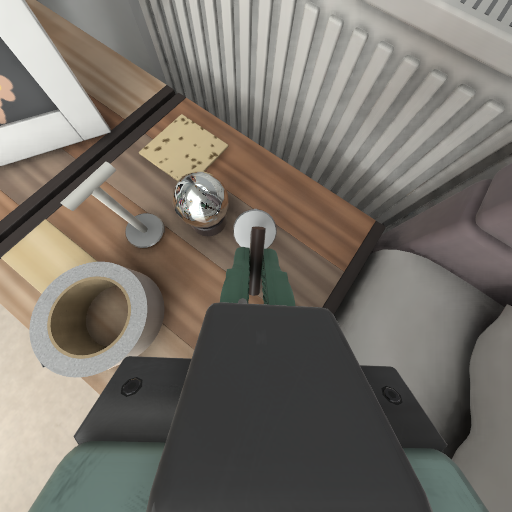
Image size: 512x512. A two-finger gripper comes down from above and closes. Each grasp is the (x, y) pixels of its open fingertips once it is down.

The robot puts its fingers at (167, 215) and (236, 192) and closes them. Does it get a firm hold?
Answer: Yes

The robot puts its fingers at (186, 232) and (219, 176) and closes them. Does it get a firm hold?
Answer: Yes

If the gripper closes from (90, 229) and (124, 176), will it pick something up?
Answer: Yes

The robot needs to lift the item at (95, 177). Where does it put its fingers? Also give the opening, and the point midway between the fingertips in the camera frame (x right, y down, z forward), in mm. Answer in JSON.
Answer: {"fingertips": [[78, 227], [136, 176]], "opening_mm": 75, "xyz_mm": [-149, -56, 206]}

